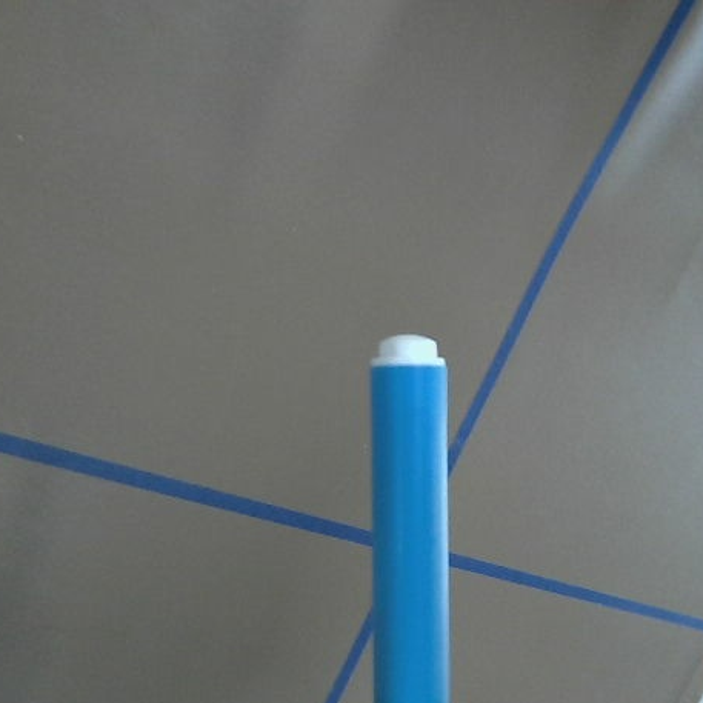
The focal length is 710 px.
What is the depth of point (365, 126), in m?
0.378
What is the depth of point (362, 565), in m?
0.463
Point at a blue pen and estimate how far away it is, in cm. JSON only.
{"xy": [406, 368], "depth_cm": 13.1}
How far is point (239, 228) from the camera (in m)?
0.366
